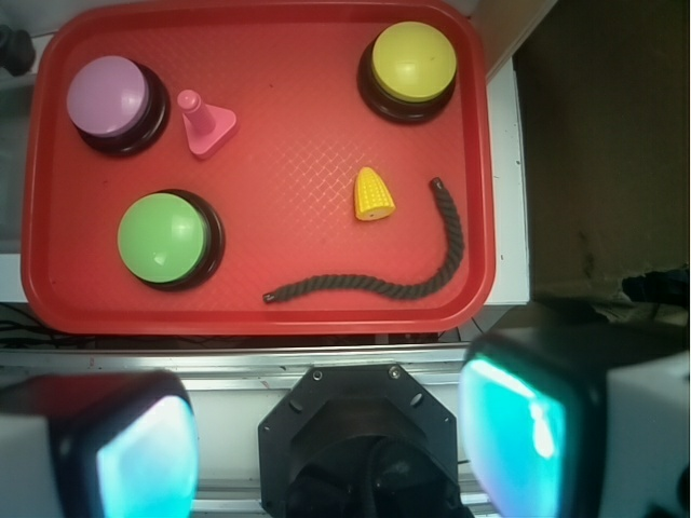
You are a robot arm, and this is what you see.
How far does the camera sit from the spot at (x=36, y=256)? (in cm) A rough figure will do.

Relative to the camera, the spot at (x=36, y=256) sits at a depth of 28 centimetres.

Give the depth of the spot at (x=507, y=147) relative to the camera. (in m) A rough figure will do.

The spot at (x=507, y=147) has a depth from the camera of 0.31 metres.

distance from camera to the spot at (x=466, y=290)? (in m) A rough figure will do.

The spot at (x=466, y=290) sits 0.30 metres from the camera.

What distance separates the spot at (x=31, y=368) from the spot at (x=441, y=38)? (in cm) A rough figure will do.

The distance separating the spot at (x=31, y=368) and the spot at (x=441, y=38) is roughly 44 centimetres.

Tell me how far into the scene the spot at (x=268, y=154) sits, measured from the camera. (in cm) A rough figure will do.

The camera is separated from the spot at (x=268, y=154) by 30 centimetres.

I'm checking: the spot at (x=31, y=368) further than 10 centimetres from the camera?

yep

